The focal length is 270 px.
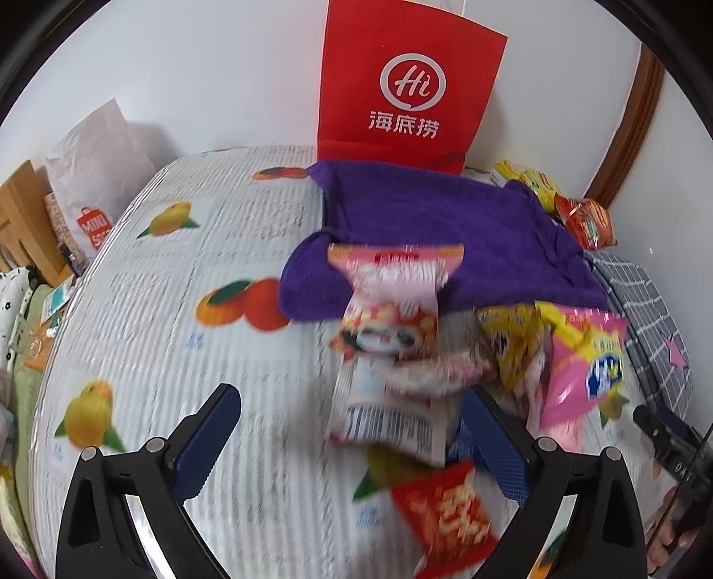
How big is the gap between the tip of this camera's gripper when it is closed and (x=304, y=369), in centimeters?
6.2

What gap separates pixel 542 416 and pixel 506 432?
4.70 inches

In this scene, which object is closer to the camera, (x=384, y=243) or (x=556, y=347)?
(x=556, y=347)

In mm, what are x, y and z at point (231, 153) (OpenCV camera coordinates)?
(-210, -270, 386)

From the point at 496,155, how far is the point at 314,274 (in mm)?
505

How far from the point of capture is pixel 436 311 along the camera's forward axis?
5.82 inches

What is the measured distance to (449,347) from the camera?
0.680 ft

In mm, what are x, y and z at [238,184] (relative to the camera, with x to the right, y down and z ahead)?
(-156, -169, 322)

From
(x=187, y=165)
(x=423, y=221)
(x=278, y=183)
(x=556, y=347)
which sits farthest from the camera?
(x=187, y=165)

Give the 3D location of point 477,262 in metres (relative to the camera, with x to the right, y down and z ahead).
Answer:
(0.133, -0.050, 0.268)

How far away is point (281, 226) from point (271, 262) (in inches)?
2.15

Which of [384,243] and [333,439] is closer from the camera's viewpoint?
[333,439]

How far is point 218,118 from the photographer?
0.351m

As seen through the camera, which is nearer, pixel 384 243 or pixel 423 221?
pixel 384 243

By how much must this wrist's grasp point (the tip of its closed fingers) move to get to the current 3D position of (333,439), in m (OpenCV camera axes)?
(-0.011, 0.041, 0.017)

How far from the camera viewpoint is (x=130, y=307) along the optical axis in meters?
0.191

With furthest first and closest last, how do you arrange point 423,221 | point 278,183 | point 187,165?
point 187,165 > point 278,183 > point 423,221

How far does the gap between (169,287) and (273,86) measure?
365mm

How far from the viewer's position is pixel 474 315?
0.741 ft

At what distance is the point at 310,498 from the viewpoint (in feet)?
0.431

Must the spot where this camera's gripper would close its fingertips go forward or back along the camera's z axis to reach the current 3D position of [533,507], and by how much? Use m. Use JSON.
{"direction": "back", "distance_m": 0.089}

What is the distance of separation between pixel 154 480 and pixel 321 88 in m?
0.381

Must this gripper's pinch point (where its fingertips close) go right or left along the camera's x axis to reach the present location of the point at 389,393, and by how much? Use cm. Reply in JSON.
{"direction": "right", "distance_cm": 2.4}

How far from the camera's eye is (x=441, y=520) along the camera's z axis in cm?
11.2

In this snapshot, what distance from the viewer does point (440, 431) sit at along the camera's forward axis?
0.521 feet

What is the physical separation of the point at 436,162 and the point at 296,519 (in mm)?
442

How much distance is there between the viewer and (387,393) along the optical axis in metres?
0.170
